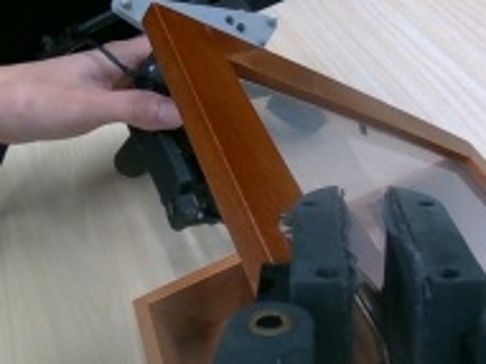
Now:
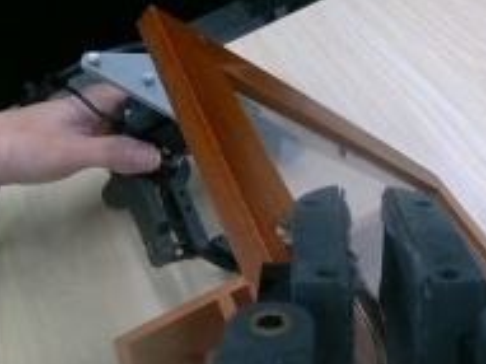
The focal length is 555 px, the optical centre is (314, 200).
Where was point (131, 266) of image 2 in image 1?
[144, 233]
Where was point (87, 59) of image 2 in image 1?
[119, 1]
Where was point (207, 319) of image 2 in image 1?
[231, 282]
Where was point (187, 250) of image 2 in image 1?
[207, 214]
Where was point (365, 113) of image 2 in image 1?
[386, 88]
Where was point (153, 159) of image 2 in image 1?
[178, 116]
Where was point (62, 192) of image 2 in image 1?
[70, 159]
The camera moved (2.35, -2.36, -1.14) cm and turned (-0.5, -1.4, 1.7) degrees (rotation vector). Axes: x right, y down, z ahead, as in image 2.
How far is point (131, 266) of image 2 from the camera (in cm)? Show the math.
Same point in image 1: (144, 233)
Lens distortion: small
Without the rotation = (144, 233) rotated by (0.5, 1.4, -1.7) degrees = (160, 233)
Parallax in y = 233 - 266 = -33 px
Pixels from centre = 233 - 200 = 33 px
Depth = (focal length × move down - pixels from centre × move ahead) / parallax = (555 × (-2.36) - 33 × (-1.14)) / (-33) = (-1309.8 - (-37.62)) / (-33) = -1272.18 / (-33) = 38.6 cm
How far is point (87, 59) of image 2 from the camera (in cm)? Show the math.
Same point in image 1: (119, 1)
Lens distortion: small
Without the rotation = (119, 1) rotated by (0.5, 1.4, -1.7) degrees = (128, 3)
Parallax in y = 3 - 59 = -56 px
Pixels from centre = 3 - 200 = -197 px
Depth = (focal length × move down - pixels from centre × move ahead) / parallax = (555 × (-2.36) - (-197) × (-1.14)) / (-56) = (-1309.8 - 224.58) / (-56) = -1534.38 / (-56) = 27.4 cm
